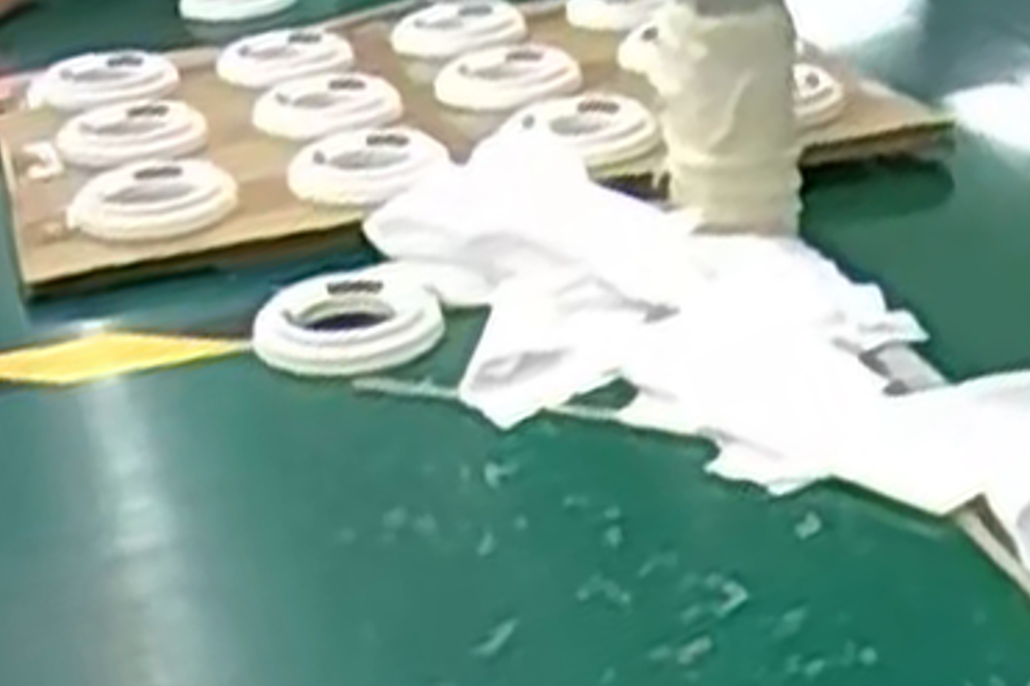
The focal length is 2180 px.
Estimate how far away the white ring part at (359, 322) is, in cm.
85.9
